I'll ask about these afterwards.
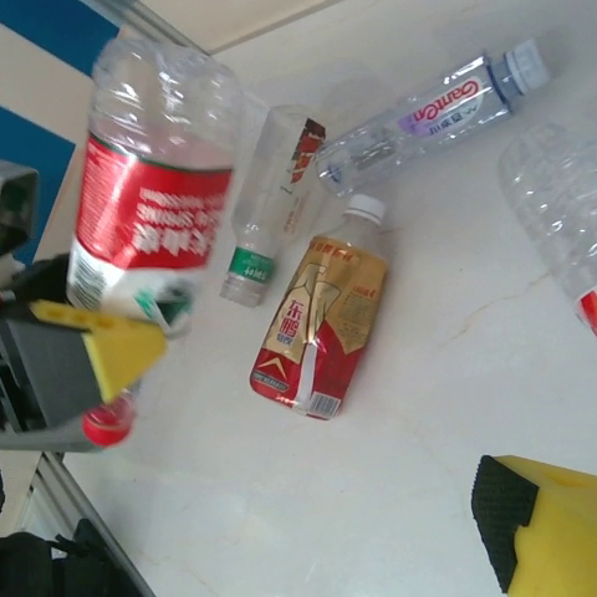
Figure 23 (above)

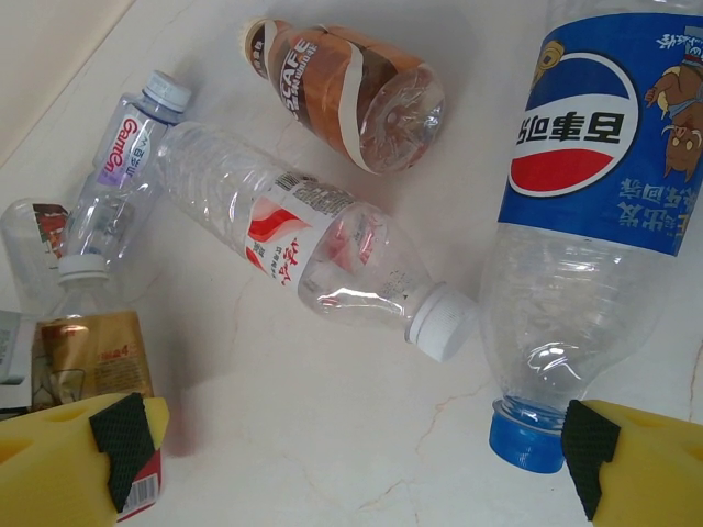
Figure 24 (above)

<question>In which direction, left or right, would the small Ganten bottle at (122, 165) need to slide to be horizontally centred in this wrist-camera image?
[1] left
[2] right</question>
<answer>2</answer>
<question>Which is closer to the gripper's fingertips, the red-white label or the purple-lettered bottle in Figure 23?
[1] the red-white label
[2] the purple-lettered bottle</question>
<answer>1</answer>
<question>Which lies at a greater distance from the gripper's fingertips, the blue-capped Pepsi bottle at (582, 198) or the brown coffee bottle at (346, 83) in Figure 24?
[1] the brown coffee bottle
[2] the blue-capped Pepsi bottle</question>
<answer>1</answer>
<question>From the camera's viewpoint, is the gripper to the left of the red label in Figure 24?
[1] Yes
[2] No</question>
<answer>2</answer>
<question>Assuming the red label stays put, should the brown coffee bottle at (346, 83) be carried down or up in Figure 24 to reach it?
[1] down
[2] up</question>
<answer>1</answer>
